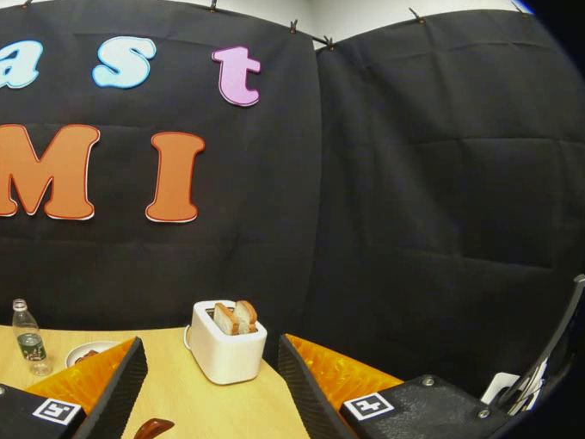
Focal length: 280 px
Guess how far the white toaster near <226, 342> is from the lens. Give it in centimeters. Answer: Roughly 48.6 centimeters.
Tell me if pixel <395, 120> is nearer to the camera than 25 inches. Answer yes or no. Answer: No.
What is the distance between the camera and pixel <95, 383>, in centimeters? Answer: Roughly 7.4 centimeters.
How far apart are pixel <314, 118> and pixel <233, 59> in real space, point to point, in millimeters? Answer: Roughly 393 millimeters.
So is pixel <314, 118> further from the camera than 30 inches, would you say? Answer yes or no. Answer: Yes.
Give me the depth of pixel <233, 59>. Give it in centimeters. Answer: Roughly 80.8 centimeters.
